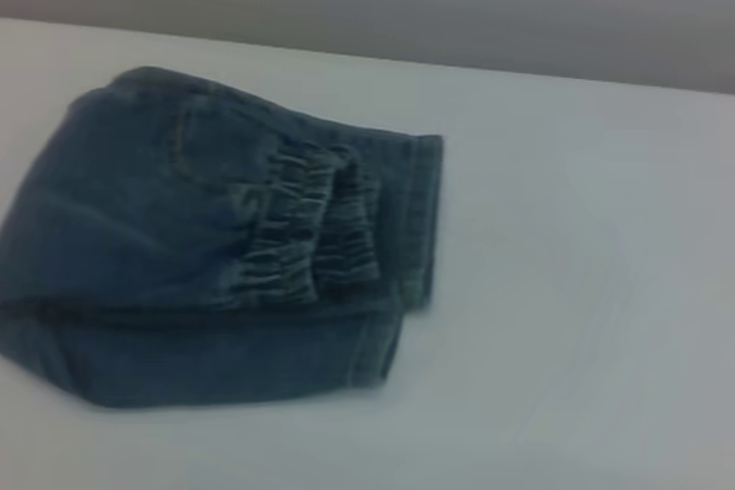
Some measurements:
What is the distance between the camera and the denim near x=206, y=243?
Answer:
Depth: 0.554 m.
How much is the width of the denim near x=206, y=243?
Answer:
I'd put it at 0.267 m.
